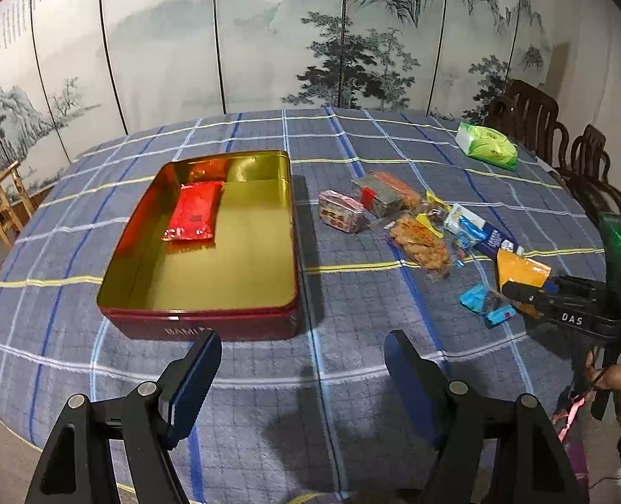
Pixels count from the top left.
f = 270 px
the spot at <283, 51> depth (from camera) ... 85 cm.
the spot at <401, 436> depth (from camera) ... 16 cm.
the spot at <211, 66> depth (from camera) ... 85 cm.
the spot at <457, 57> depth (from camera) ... 92 cm.
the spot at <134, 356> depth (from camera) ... 19 cm.
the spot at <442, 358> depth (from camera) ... 20 cm.
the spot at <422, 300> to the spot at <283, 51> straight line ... 107 cm.
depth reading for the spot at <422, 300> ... 24 cm.
